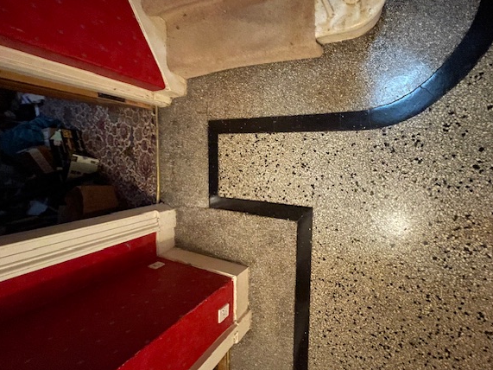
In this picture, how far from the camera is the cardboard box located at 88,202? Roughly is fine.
2.0 meters.

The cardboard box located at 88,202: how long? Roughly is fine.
0.4 meters.

